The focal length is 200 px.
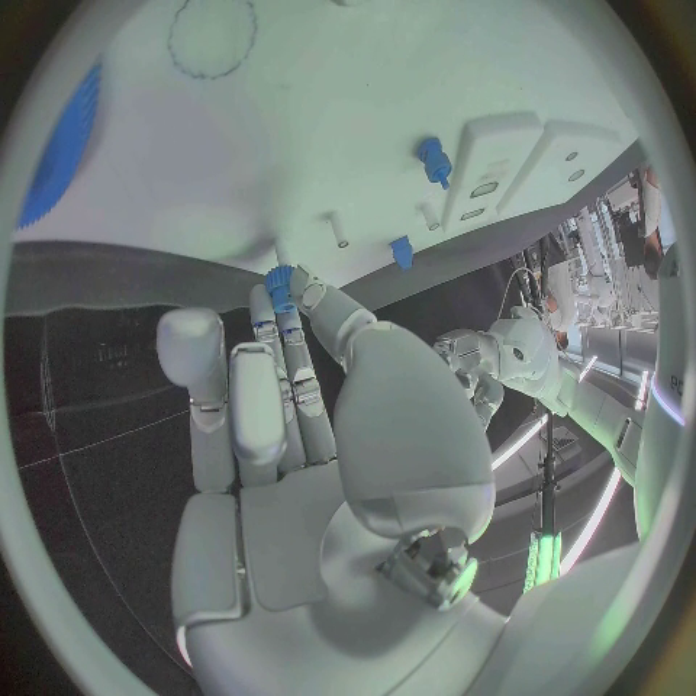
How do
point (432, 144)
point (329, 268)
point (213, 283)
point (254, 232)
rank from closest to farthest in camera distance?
point (432, 144) < point (254, 232) < point (213, 283) < point (329, 268)

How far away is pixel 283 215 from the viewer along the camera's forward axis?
0.342 ft

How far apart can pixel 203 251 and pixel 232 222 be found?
0.096 feet

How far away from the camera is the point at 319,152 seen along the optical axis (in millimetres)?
72

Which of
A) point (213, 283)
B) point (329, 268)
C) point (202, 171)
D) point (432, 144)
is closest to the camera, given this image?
point (202, 171)

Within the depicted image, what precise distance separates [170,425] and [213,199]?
0.67m

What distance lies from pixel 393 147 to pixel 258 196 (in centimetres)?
7.2

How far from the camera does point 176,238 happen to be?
0.257 feet

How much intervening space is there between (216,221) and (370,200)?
0.316 ft

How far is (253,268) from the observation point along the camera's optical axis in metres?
0.15

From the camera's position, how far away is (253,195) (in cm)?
8.1

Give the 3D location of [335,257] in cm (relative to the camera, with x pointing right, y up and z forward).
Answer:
(-0.6, 7.2, 18.7)

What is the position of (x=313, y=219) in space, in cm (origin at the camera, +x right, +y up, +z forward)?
(-1.9, 6.9, 12.0)

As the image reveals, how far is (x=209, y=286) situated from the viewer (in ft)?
0.48

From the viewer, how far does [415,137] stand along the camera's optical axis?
7.3 cm

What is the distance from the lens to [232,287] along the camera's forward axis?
167 mm

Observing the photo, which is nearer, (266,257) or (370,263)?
(266,257)

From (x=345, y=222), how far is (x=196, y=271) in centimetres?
11.6

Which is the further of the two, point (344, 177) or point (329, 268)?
point (329, 268)

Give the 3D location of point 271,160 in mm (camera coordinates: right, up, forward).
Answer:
(-30, 65, 67)

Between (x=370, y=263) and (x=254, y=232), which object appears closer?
(x=254, y=232)

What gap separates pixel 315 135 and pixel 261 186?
0.03 m

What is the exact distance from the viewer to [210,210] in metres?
0.08
